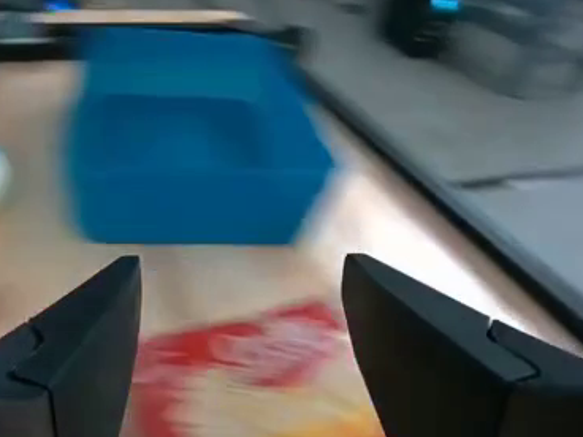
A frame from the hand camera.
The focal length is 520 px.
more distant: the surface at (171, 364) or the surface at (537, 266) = the surface at (537, 266)
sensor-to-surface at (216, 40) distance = 50.4 centimeters
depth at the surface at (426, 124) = 263.2 centimeters
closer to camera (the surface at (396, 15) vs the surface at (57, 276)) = the surface at (57, 276)
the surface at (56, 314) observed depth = 7.2 centimeters
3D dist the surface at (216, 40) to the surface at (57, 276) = 30.2 centimeters
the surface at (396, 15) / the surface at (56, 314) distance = 364.4 centimeters
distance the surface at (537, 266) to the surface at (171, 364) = 27.4 centimeters
